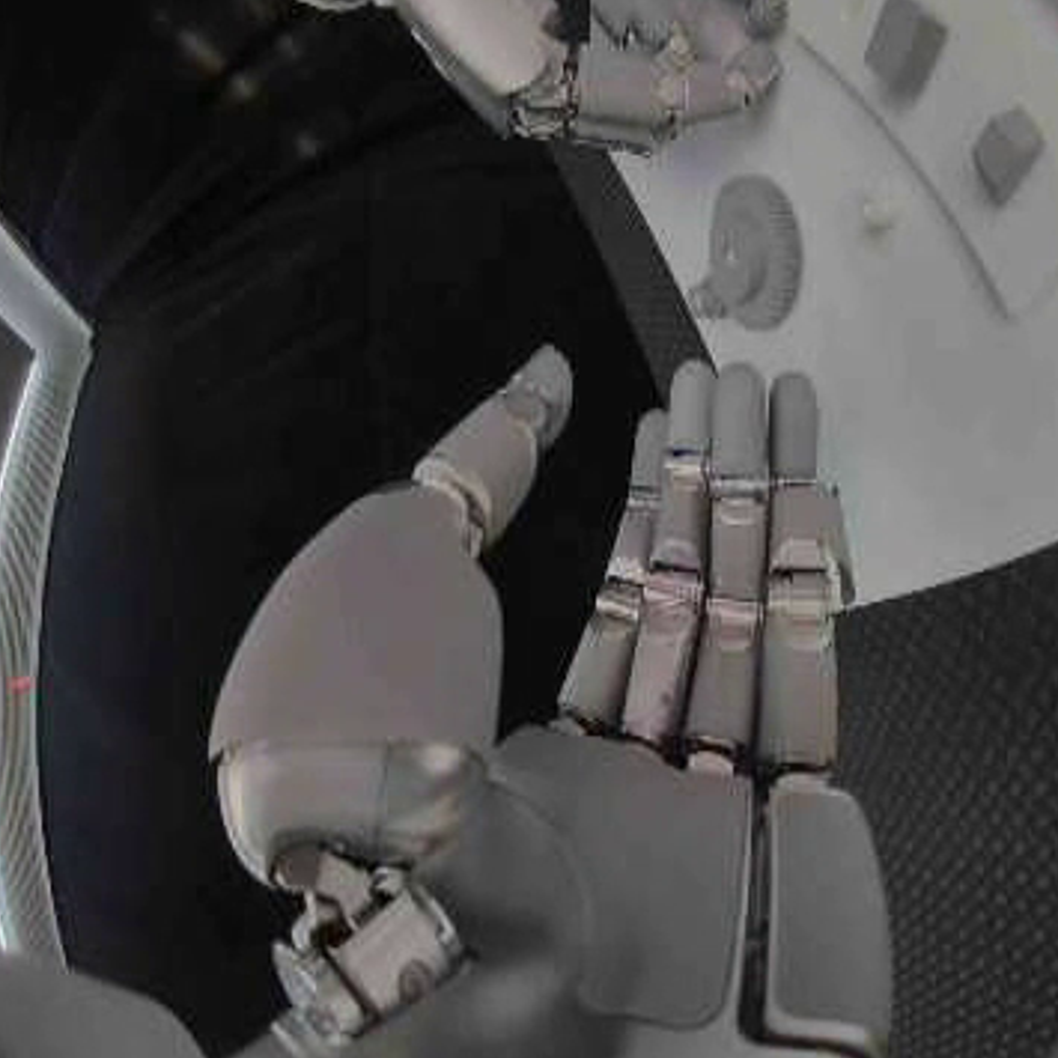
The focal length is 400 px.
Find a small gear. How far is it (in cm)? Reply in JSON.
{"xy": [755, 251], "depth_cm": 14.9}
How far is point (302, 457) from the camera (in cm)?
66.0
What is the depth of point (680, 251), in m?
0.234
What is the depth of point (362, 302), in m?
0.747
